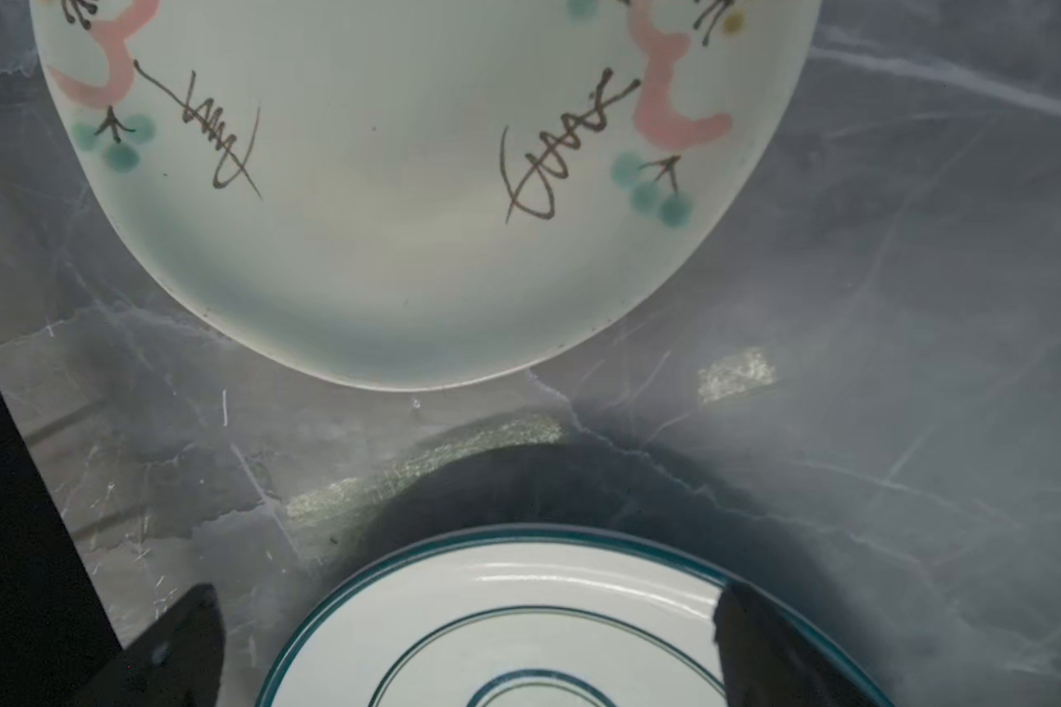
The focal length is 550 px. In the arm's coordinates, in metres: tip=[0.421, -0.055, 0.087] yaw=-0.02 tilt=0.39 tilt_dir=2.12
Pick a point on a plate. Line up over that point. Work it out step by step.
Plate: at (424, 57)
Going straight down, the gripper lands at: (516, 442)
Offset right in the image ≈ -0.024 m
Offset up in the image ≈ 0.102 m
Image right, in the arm's axes = (cos(yaw), sin(yaw)) = (cos(-0.02), sin(-0.02)) = (1.000, -0.020)
Image up, in the arm's axes = (-sin(yaw), cos(yaw)) = (0.020, 1.000)
Move = offset right · image right + offset up · image up = -0.024 · (1.000, -0.020) + 0.102 · (0.020, 1.000) = (-0.022, 0.102) m
Goal = tip + move = (0.421, -0.055) + (-0.022, 0.102) = (0.399, 0.047) m
Length of the move = √((-0.022)² + 0.102²) = 0.104 m
Lined up before moving (within 0.02 m)? 0.104 ≥ 0.02, so no
